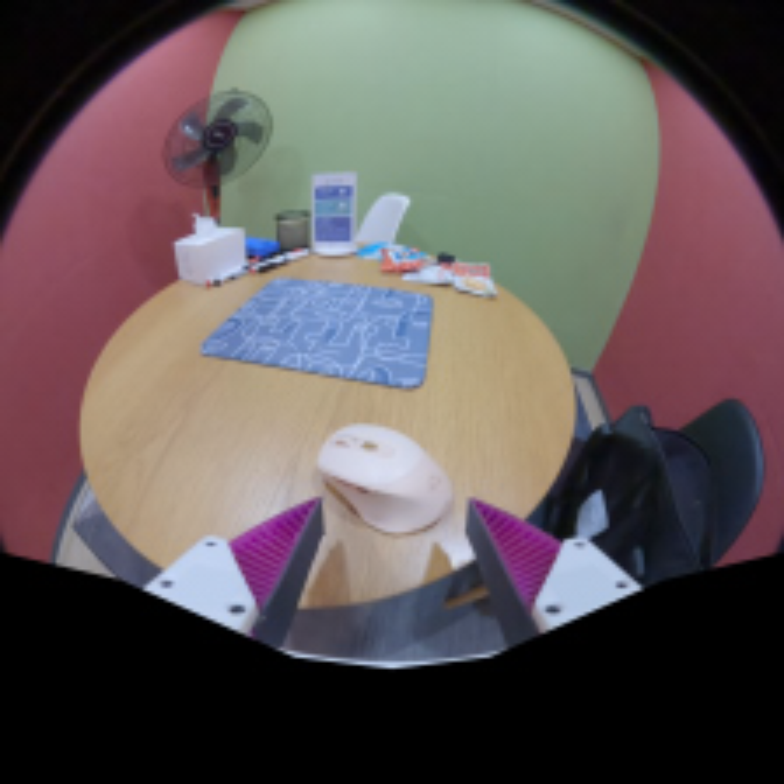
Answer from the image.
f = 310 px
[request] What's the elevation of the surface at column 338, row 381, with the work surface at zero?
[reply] 0 millimetres
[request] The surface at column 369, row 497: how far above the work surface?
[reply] 25 millimetres
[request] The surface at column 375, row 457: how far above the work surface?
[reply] 38 millimetres
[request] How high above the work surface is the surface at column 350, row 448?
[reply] 34 millimetres
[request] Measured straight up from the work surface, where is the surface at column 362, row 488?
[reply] 32 millimetres
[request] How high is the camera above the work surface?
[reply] 223 millimetres
